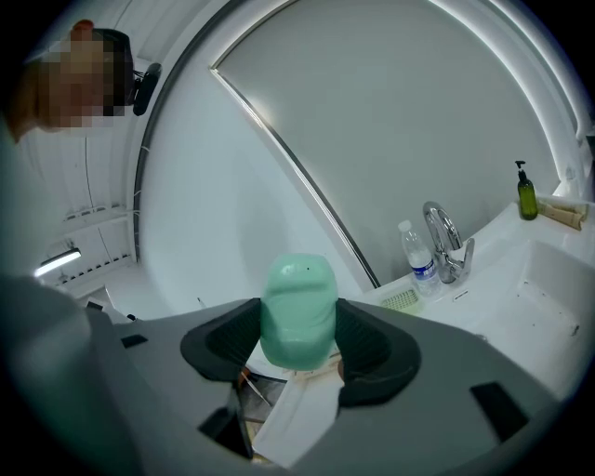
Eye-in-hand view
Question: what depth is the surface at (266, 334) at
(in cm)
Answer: 8.6

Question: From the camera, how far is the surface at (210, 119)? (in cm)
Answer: 50.8

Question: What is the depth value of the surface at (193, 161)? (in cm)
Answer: 61.4

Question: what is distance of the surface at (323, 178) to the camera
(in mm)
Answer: 586

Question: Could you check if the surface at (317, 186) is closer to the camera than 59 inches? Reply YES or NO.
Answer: YES

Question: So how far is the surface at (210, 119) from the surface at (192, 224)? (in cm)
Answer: 59.8

